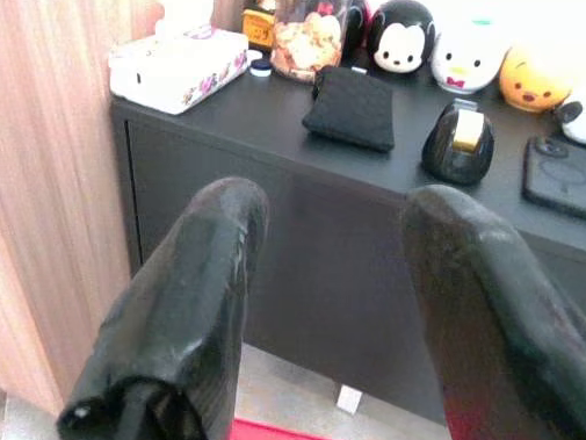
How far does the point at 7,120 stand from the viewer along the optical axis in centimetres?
44.7

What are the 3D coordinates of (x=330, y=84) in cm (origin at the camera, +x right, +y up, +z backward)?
(4.7, 17.3, -59.1)

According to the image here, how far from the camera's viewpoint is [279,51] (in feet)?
2.219

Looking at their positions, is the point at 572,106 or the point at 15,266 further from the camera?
the point at 572,106

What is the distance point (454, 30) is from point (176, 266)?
2.393 feet

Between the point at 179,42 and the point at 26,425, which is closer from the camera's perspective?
the point at 179,42

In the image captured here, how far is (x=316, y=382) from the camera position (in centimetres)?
95.9

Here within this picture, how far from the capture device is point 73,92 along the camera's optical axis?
1.675 ft

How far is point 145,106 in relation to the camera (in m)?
0.557

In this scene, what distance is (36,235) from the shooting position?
53.1 centimetres

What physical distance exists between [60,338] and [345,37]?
60.1 centimetres

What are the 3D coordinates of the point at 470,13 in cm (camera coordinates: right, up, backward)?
(26.9, 31.3, -69.8)

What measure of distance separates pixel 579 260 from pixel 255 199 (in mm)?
466

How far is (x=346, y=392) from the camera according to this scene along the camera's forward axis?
0.889 meters

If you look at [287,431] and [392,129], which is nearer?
[287,431]

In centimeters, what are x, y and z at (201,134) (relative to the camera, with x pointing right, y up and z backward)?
(-10.6, 9.9, -53.6)

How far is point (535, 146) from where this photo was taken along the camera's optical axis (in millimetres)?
579

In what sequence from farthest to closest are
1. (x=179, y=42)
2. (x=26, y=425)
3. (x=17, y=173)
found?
(x=26, y=425) → (x=179, y=42) → (x=17, y=173)

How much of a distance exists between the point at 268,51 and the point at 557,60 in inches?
16.88

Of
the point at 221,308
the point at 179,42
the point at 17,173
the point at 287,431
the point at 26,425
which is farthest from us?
the point at 26,425

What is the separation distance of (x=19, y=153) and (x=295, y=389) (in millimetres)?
678

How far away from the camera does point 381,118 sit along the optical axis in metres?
0.557
